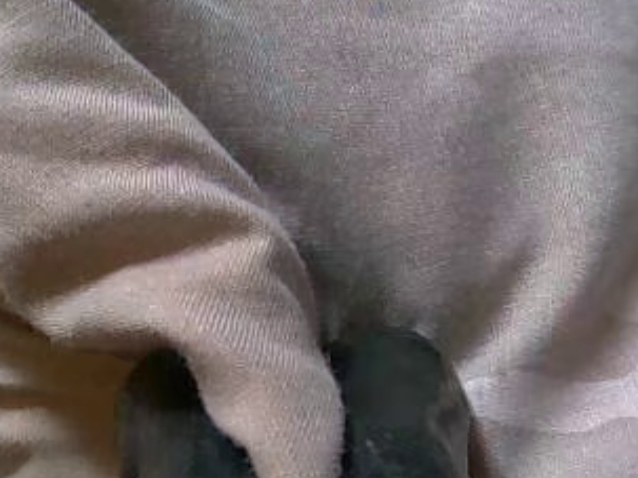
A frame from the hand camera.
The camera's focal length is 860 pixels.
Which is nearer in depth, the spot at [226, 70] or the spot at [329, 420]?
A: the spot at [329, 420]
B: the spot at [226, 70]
A: the spot at [329, 420]

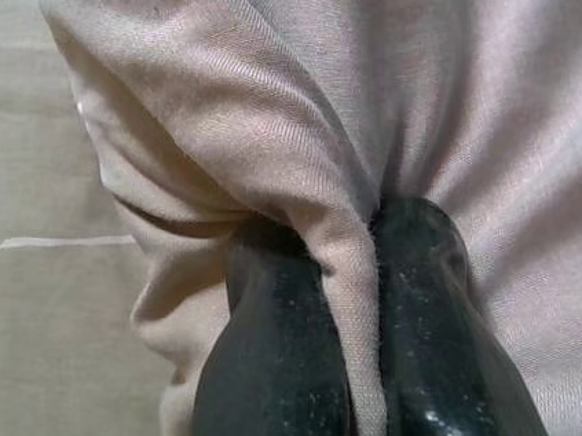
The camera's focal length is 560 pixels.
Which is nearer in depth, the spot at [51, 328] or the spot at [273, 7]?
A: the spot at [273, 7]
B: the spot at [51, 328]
A: the spot at [273, 7]

